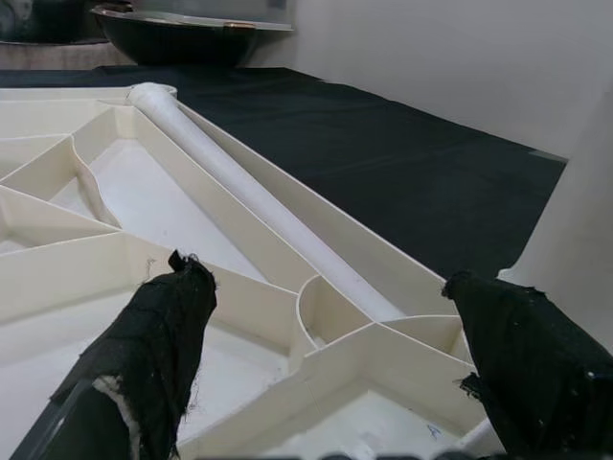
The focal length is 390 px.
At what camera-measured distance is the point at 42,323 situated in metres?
0.187

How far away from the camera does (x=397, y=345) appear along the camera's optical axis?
0.558 feet

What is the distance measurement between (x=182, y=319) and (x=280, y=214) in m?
0.195

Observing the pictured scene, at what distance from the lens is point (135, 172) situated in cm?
33.9

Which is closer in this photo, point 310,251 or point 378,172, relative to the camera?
point 310,251

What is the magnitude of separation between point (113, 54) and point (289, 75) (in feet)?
1.479

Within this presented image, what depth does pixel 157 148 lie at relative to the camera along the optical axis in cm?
36.5

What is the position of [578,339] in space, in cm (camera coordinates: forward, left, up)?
(6.8, -4.6, -1.8)

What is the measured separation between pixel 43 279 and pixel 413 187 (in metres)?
0.333

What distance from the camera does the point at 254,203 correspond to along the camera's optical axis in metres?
0.285

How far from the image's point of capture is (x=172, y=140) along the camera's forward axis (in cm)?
37.1

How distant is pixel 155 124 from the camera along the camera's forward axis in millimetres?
391

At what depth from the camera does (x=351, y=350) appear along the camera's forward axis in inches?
6.62

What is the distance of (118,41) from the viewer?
32.01 inches

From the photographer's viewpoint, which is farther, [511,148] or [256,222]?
[511,148]

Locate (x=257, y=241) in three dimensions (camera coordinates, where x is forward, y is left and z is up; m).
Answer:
(0.250, 0.034, -0.005)

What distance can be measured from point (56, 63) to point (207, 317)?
1068 millimetres

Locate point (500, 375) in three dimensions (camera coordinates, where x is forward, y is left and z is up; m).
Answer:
(0.080, -0.039, -0.029)

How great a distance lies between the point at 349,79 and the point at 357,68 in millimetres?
28

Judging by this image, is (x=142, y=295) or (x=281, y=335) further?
(x=281, y=335)

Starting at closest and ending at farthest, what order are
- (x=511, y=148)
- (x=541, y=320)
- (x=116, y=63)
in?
(x=541, y=320)
(x=511, y=148)
(x=116, y=63)

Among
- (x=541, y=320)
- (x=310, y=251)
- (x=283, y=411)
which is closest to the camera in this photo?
(x=541, y=320)

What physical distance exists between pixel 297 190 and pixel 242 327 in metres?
0.122
